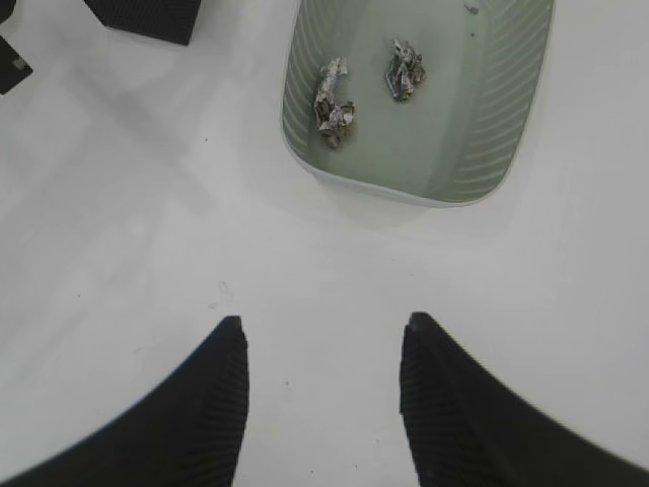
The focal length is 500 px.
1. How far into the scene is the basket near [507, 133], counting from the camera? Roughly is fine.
Around 33 cm
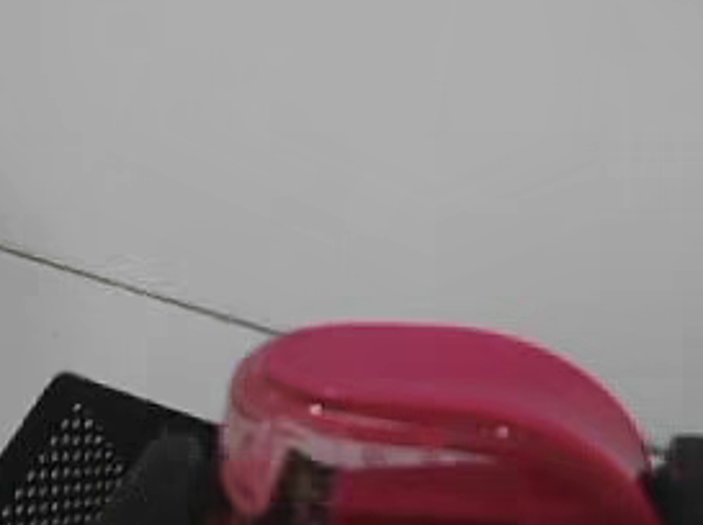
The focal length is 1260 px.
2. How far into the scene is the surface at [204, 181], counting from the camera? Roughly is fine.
Around 38 cm
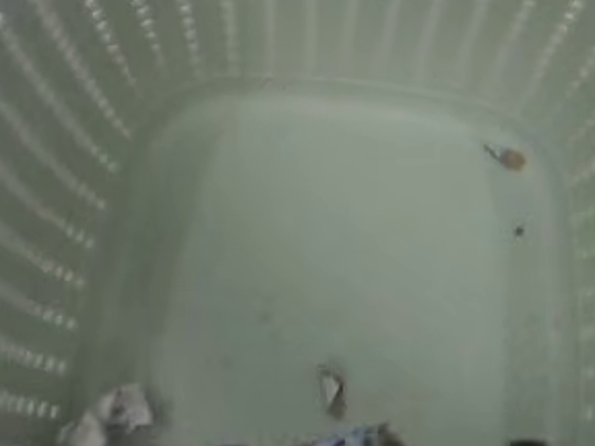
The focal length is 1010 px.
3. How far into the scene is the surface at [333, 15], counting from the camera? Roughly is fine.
Around 25 cm
